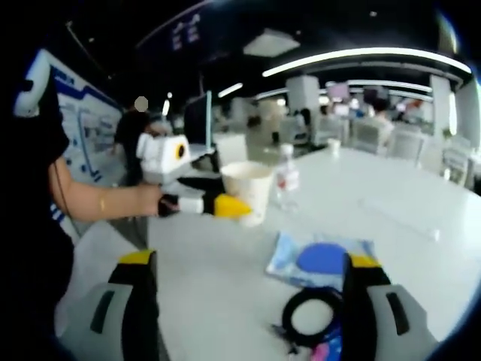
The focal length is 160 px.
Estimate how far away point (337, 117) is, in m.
2.36
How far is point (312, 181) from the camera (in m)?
0.57
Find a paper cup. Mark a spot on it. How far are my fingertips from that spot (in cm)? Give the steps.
Where the fingertips would meet: pixel (260, 249), depth ≈ 12.8 cm
Paper cup: pixel (248, 180), depth ≈ 19.6 cm
Forward = object depth − fingertip depth = 19.6 − 12.8 = 6.8 cm
Right of the fingertips ≈ -1.0 cm
Down from the fingertips ≈ -6.0 cm
Straight-line distance = √(forward² + right² + down²) = √(6.8² + (-1.0)² + (-6.0)²) = 9.1 cm
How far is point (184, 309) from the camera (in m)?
0.20
